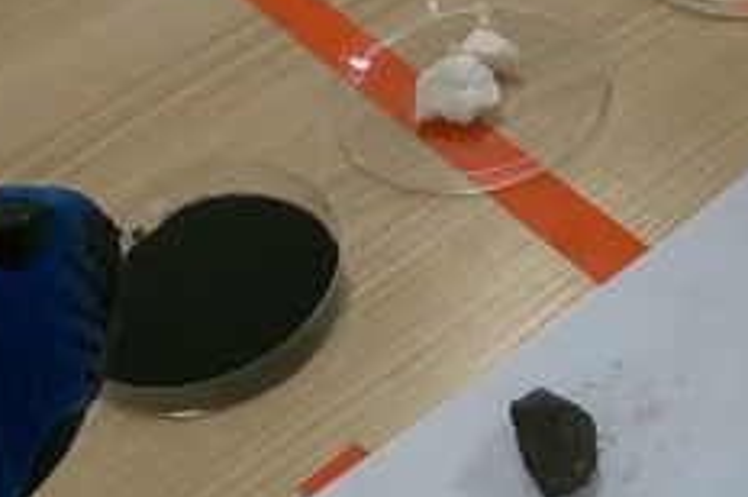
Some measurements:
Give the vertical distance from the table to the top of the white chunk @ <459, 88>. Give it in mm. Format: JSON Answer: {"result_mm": 16}
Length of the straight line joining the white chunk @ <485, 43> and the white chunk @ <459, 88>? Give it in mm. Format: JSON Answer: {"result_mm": 25}
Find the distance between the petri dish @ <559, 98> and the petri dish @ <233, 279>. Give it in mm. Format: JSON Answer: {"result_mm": 123}
